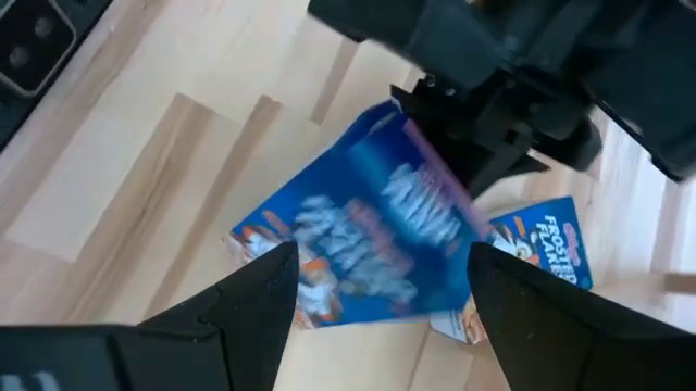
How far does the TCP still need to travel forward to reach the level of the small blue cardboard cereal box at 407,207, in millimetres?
7 mm.
